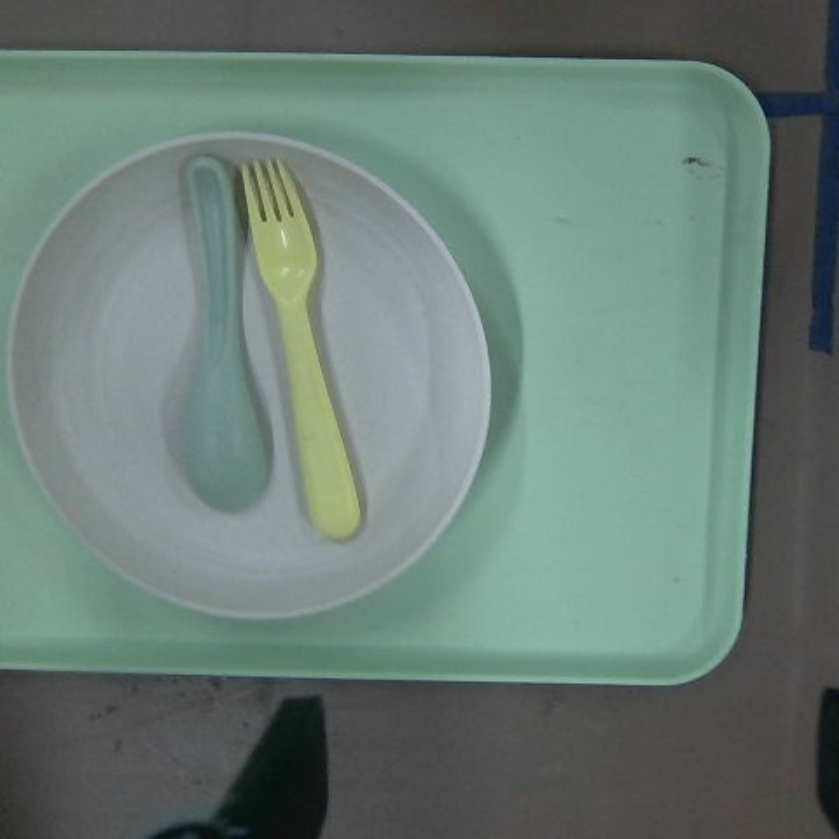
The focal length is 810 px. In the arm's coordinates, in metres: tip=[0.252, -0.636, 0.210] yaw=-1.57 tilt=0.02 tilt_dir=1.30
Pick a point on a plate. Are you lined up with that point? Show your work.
Plate: at (105, 322)
Where the gripper would land: (544, 508)
Offset right in the image ≈ -0.187 m
Offset up in the image ≈ 0.087 m
Image right, in the arm's axes = (cos(yaw), sin(yaw)) = (cos(-1.57), sin(-1.57)) = (0.001, -1.000)
Image up, in the arm's axes = (-sin(yaw), cos(yaw)) = (1.000, 0.001)
Move = offset right × image right + offset up × image up = -0.187 × (0.001, -1.000) + 0.087 × (1.000, 0.001) = (0.087, 0.187) m
New position = tip + move = (0.252, -0.636) + (0.087, 0.187) = (0.339, -0.449) m
Length of the move = √(0.087² + 0.187²) = 0.206 m
Lined up (within 0.02 m)? 0.206 ≥ 0.02, so no
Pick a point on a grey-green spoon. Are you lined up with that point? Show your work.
Grey-green spoon: at (226, 441)
Where the gripper would land: (544, 508)
Offset right in the image ≈ -0.139 m
Offset up in the image ≈ 0.034 m
Image right, in the arm's axes = (cos(yaw), sin(yaw)) = (cos(-1.57), sin(-1.57)) = (0.001, -1.000)
Image up, in the arm's axes = (-sin(yaw), cos(yaw)) = (1.000, 0.001)
Move = offset right × image right + offset up × image up = -0.139 × (0.001, -1.000) + 0.034 × (1.000, 0.001) = (0.034, 0.139) m
New position = tip + move = (0.252, -0.636) + (0.034, 0.139) = (0.286, -0.497) m
Length of the move = √(0.034² + 0.139²) = 0.143 m
Lined up (within 0.02 m)? 0.143 ≥ 0.02, so no
